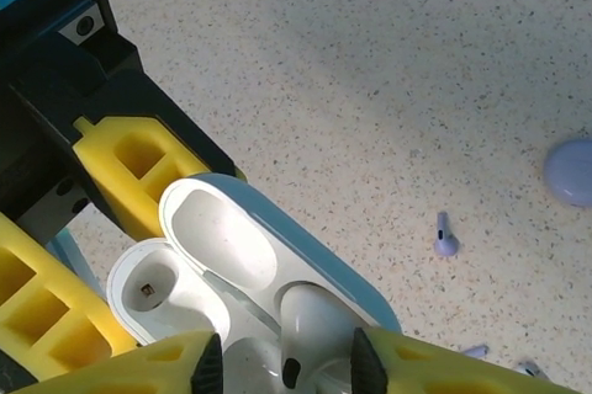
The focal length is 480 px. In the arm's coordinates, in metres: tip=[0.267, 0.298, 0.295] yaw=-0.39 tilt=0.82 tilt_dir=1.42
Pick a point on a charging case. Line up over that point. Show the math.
Charging case: pixel (223, 266)
Spot straight below the gripper: (287, 352)
Gap right in the picture ≈ -0.014 m
Gap up in the picture ≈ 0.017 m
Picture right, in the arm's axes = (cos(yaw), sin(yaw)) = (cos(-0.39), sin(-0.39)) = (0.925, -0.380)
Picture up, in the arm's axes = (-sin(yaw), cos(yaw)) = (0.380, 0.925)
Move = gap right · picture right + gap up · picture up = -0.014 · (0.925, -0.380) + 0.017 · (0.380, 0.925) = (-0.006, 0.021) m
Target = tip + move = (0.267, 0.298) + (-0.006, 0.021) = (0.261, 0.319) m
Distance to move = √((-0.006)² + 0.021²) = 0.022 m
Already lined up (within 0.02 m)? 0.022 ≥ 0.02, so no
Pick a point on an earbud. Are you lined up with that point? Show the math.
Earbud: pixel (317, 323)
Spot straight below the gripper: (287, 352)
Gap right in the picture ≈ 0.007 m
Gap up in the picture ≈ 0.005 m
Picture right, in the arm's axes = (cos(yaw), sin(yaw)) = (cos(-0.39), sin(-0.39)) = (0.925, -0.380)
Picture up, in the arm's axes = (-sin(yaw), cos(yaw)) = (0.380, 0.925)
Move = gap right · picture right + gap up · picture up = 0.007 · (0.925, -0.380) + 0.005 · (0.380, 0.925) = (0.008, 0.002) m
Target = tip + move = (0.267, 0.298) + (0.008, 0.002) = (0.275, 0.300) m
Distance to move = √(0.008² + 0.002²) = 0.008 m
Lined up (within 0.02 m)? 0.008 < 0.02, so yes
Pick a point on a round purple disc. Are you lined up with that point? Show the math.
Round purple disc: pixel (582, 169)
Spot straight below the gripper: (287, 352)
Gap right in the picture ≈ 0.147 m
Gap up in the picture ≈ 0.113 m
Picture right, in the arm's axes = (cos(yaw), sin(yaw)) = (cos(-0.39), sin(-0.39)) = (0.925, -0.380)
Picture up, in the arm's axes = (-sin(yaw), cos(yaw)) = (0.380, 0.925)
Move = gap right · picture right + gap up · picture up = 0.147 · (0.925, -0.380) + 0.113 · (0.380, 0.925) = (0.179, 0.049) m
Target = tip + move = (0.267, 0.298) + (0.179, 0.049) = (0.446, 0.347) m
Distance to move = √(0.179² + 0.049²) = 0.186 m
Lined up (within 0.02 m)? 0.186 ≥ 0.02, so no
